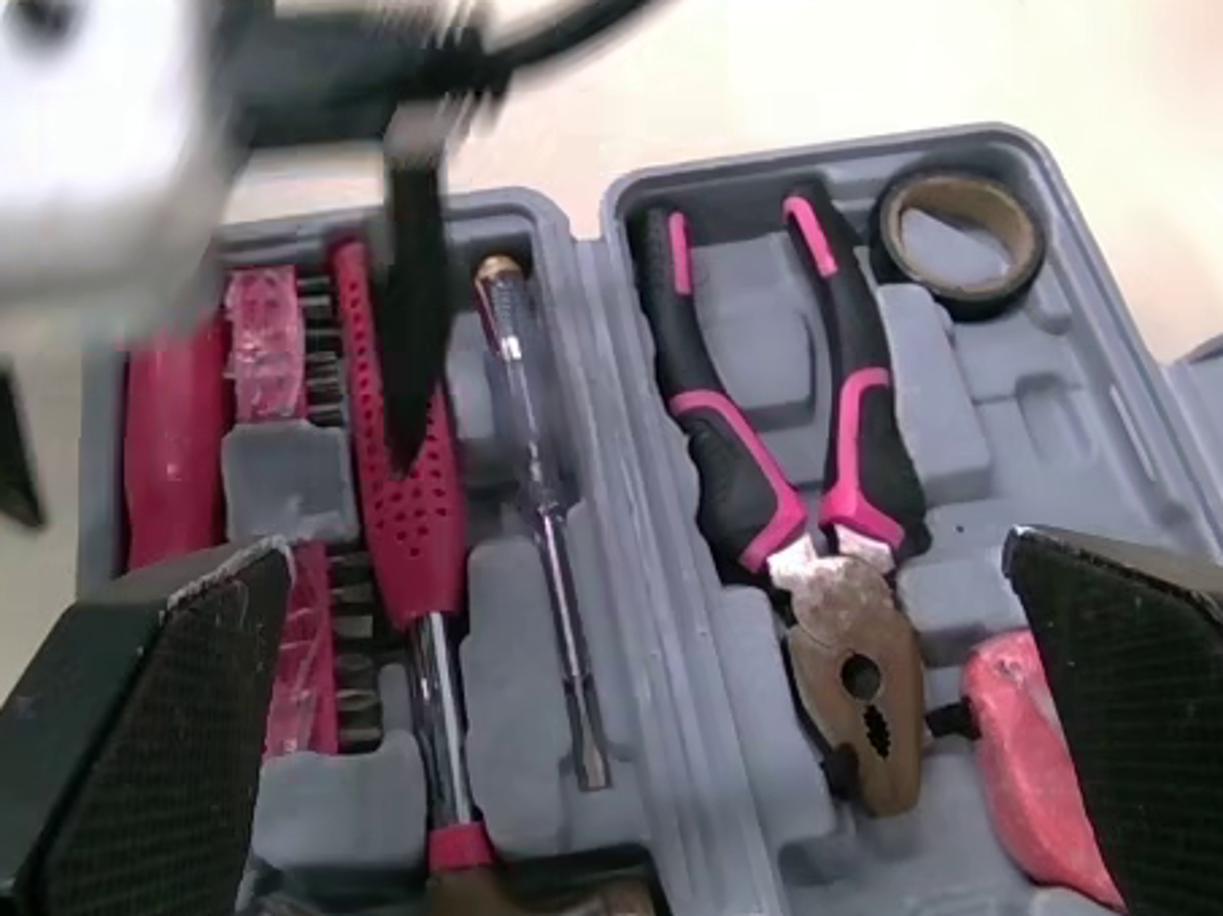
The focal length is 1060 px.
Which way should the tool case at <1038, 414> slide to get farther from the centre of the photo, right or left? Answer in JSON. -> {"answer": "right"}
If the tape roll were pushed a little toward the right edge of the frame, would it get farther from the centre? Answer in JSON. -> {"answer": "yes"}
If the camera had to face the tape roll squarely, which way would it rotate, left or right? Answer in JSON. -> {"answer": "right"}
